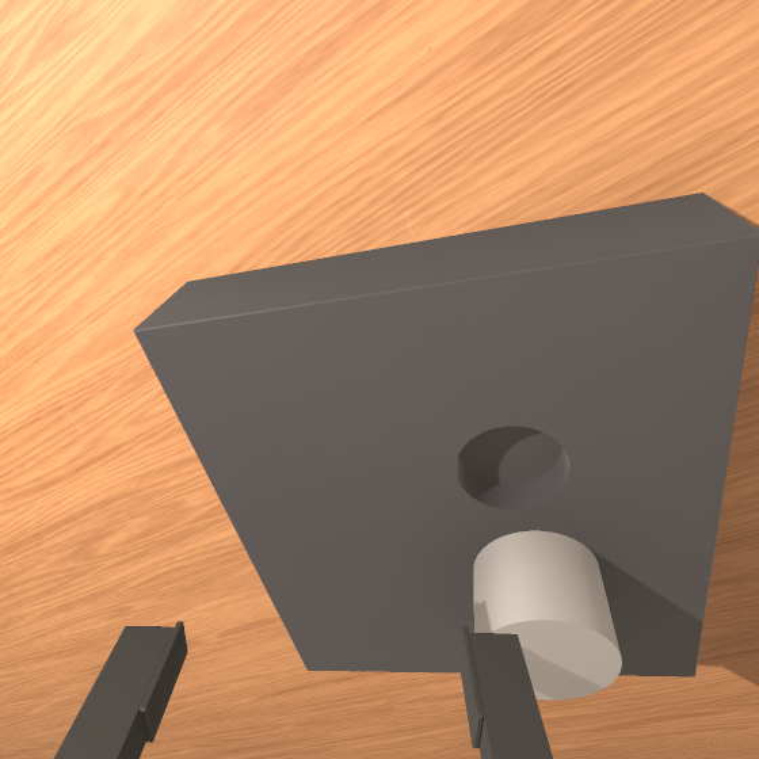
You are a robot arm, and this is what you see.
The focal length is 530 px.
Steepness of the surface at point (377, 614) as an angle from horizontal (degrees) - 0 deg
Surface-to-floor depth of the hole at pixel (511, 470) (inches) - 0.5 inches
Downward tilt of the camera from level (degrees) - 56 deg
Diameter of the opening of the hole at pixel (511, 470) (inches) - 1.5 inches
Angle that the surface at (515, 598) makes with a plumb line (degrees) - 0 deg
